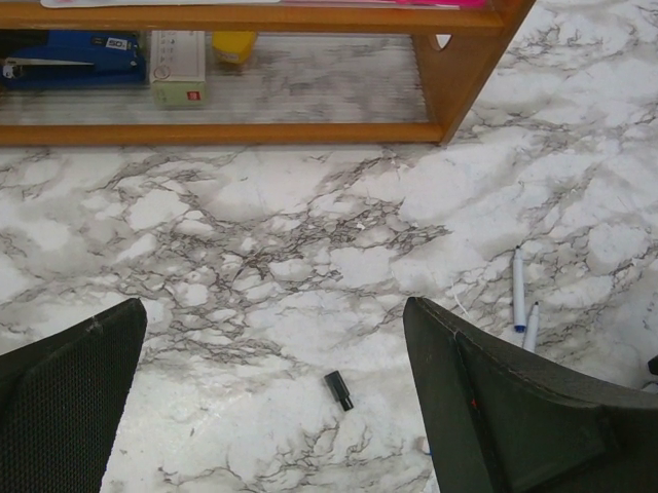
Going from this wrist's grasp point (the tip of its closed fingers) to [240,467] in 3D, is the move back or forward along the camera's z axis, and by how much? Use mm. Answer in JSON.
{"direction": "forward", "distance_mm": 200}

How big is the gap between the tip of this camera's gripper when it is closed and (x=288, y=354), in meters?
0.251

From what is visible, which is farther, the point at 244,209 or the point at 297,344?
the point at 244,209

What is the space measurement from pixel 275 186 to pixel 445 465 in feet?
1.202

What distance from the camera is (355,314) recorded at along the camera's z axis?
1.343ft

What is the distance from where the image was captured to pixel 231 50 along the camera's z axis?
1.555ft

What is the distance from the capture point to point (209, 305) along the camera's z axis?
1.297 feet

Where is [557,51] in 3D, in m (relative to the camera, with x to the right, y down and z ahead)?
(0.284, -0.243, 0.576)

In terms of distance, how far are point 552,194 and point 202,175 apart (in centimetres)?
36.8

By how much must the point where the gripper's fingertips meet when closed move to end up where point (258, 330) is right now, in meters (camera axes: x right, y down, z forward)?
(-0.045, 0.054, 0.244)

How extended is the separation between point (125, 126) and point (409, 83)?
31.7 cm

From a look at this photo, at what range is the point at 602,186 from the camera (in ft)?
1.643

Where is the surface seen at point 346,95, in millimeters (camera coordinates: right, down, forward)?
(19, -171, 507)

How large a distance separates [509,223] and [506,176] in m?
0.057

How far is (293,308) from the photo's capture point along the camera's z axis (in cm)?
40.4

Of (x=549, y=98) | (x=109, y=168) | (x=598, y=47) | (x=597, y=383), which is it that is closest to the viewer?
(x=597, y=383)

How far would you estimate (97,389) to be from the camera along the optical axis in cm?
10.7

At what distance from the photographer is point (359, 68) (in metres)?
0.524

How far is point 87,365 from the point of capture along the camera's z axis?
102 mm

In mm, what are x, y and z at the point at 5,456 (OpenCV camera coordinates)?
(-56, 36, 72)

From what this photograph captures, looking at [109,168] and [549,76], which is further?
[549,76]

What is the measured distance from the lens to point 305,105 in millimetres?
496

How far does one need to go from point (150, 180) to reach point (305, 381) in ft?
0.818

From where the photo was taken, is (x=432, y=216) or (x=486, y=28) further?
(x=432, y=216)

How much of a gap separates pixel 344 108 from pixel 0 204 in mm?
366

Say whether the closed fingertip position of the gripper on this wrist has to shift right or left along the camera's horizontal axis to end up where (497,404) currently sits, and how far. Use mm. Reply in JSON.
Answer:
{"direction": "right", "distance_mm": 50}

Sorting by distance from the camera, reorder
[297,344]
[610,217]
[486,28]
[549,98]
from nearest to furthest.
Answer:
[486,28] → [297,344] → [610,217] → [549,98]
